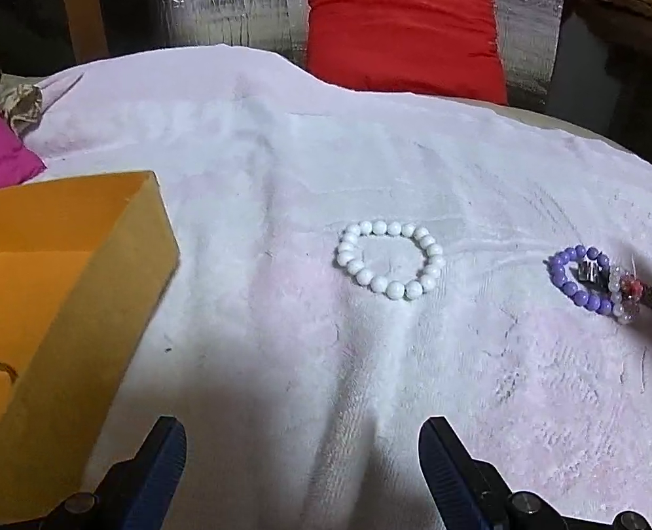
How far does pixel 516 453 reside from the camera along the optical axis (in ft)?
0.483

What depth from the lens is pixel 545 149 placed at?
16.42 inches

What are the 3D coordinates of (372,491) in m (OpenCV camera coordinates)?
(0.020, 0.087, 0.138)

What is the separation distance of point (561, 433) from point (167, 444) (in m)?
0.168

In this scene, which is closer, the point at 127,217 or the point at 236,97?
the point at 127,217

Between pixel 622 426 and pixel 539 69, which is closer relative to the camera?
pixel 622 426

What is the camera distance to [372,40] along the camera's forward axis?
0.692 meters

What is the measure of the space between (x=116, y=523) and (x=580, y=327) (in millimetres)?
239

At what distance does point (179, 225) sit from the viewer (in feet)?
0.931

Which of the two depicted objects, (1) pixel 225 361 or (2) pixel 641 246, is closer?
(1) pixel 225 361

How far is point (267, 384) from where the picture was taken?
0.179m

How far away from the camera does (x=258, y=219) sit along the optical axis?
11.01 inches

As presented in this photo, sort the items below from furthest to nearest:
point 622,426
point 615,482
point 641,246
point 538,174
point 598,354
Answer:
point 538,174
point 641,246
point 598,354
point 622,426
point 615,482

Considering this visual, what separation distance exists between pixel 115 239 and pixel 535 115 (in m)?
0.701

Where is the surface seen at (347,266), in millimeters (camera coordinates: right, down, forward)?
(13, 1, 233)

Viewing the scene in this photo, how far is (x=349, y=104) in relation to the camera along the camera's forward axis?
1.647 ft

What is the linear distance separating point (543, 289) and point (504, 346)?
0.059 m

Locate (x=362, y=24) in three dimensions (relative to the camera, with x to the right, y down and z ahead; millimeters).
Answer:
(79, -482, 698)

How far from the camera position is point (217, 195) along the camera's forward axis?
31.3cm

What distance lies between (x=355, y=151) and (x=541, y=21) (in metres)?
0.798

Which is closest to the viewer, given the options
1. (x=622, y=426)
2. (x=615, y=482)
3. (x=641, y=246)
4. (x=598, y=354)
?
(x=615, y=482)

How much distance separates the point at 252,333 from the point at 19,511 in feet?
0.465

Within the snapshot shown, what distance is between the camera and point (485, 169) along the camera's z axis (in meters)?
0.354
